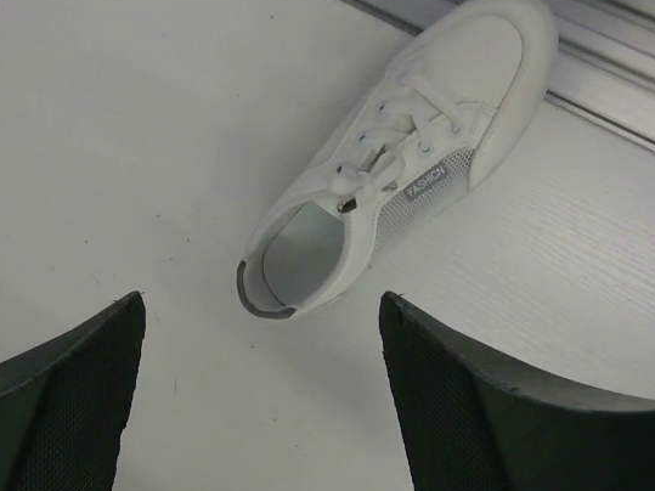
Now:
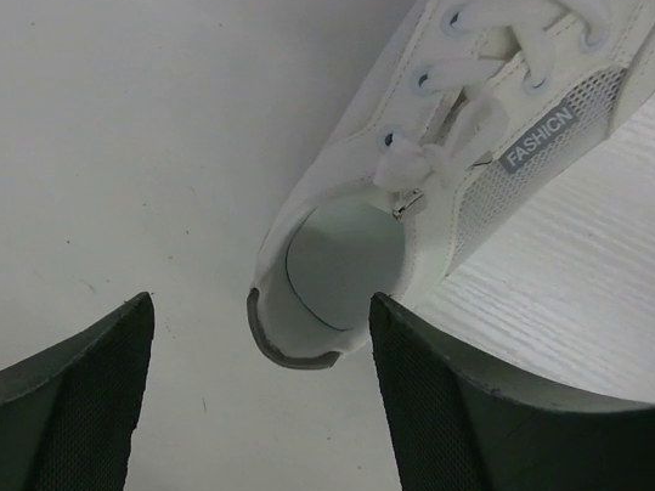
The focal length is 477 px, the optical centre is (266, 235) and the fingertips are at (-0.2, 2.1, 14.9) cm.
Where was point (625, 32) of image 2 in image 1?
[472, 129]
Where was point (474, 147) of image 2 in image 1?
[387, 176]
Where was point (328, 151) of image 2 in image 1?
[303, 175]
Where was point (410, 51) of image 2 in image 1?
[356, 123]
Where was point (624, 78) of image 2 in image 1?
[473, 154]
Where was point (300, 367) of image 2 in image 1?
[268, 317]
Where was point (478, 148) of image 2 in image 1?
[389, 177]
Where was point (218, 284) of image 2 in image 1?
[206, 281]
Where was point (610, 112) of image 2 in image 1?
[468, 174]
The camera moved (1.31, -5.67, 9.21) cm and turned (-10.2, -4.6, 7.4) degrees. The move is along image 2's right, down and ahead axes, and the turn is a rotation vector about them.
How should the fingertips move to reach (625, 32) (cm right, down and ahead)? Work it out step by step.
Same point in image 1: (472, 129)
Lens distortion: small
Corrected for the turn = (472, 129) rotated by (10.2, 4.6, -7.4) degrees = (511, -3)
Disparity in x = 511 - 625 = -114 px
Pixels from centre = 511 - 266 = 245 px
Depth = (focal length * move right - pixels from centre * move ahead) / disparity = (477 * 1.31 - 245 * 9.21) / (-114) = (624.87 - 2256.45) / (-114) = -1631.58 / (-114) = 14.3 cm
Right of the camera ~ 10.9 cm
Down from the camera ~ -6.2 cm
Offset = (right, down, depth) - fingertips = (10.9, -6.2, 14.3) - (-0.2, 2.1, 14.9) = (11.1, -8.3, -0.6) cm
Between the fingers? no
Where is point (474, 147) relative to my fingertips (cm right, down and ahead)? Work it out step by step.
Same point in image 1: (387, 176)
Lens distortion: small
Corrected for the turn = (387, 176) rotated by (10.2, 4.6, -7.4) degrees = (420, 65)
Disparity in y = 65 - 147 = -82 px
Pixels from centre = 65 - 235 = -170 px
Depth = (focal length * move down - pixels from centre * move ahead) / disparity = (477 * (-5.67) - (-170) * 9.21) / (-82) = (-2704.59 - (-1565.7)) / (-82) = -1138.89 / (-82) = 13.9 cm
Right of the camera = (x - centre x) * depth / focal length = (474 - 266) * 13.9 / 477 = 6.1 cm
Down from the camera = (y - centre y) * depth / focal length = (147 - 235) * 13.9 / 477 = -2.6 cm
Offset = (right, down, depth) - fingertips = (6.1, -2.6, 13.9) - (-0.2, 2.1, 14.9) = (6.3, -4.7, -1.0) cm
Between the fingers? no
